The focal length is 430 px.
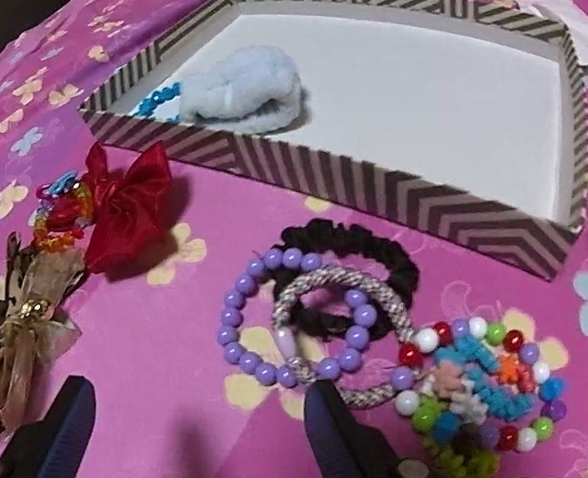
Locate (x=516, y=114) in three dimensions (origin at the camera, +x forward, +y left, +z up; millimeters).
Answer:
(247, -153, 84)

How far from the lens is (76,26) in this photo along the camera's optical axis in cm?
57.0

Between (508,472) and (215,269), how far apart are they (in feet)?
0.546

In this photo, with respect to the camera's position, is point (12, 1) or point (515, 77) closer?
point (515, 77)

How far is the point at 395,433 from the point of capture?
149mm

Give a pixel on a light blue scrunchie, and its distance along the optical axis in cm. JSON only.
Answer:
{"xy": [250, 87], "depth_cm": 24.8}

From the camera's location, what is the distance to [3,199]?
0.288 m

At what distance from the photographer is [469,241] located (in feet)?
0.620

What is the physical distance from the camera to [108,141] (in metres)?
0.295

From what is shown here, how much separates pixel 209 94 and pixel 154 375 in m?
0.174

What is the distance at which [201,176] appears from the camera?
25.7 cm

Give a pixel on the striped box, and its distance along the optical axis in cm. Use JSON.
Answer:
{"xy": [283, 169], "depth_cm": 22.1}

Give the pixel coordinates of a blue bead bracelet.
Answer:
(160, 100)

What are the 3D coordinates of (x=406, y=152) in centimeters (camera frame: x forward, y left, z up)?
(23.9, -6.7, 5.0)

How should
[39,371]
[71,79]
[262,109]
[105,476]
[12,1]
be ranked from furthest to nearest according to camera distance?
[12,1], [71,79], [262,109], [39,371], [105,476]

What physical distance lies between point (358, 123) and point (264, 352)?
0.157 metres

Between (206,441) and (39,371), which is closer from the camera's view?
(206,441)

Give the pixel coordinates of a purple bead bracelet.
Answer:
(232, 318)

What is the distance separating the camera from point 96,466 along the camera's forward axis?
0.500 ft

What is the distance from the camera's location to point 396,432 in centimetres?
14.9

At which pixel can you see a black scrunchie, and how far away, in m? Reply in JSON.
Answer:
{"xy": [353, 246], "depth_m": 0.199}

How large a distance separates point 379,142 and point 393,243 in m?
0.082
